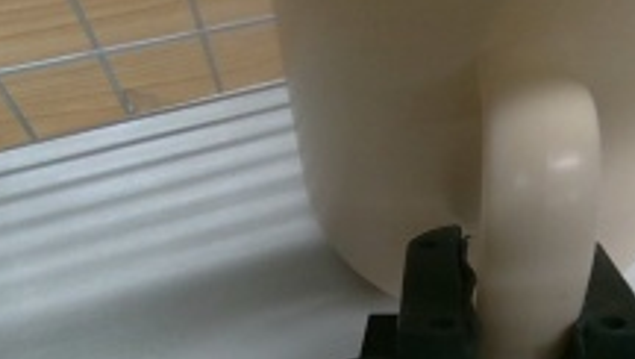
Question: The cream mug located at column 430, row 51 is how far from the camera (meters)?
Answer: around 0.073 m

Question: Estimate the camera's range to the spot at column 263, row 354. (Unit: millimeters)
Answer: around 137 mm

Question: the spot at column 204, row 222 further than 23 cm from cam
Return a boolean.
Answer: false

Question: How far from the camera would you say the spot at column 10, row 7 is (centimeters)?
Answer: around 25.7 cm

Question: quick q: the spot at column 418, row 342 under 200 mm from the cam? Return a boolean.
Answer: true

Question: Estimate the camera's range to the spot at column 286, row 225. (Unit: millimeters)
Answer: around 158 mm

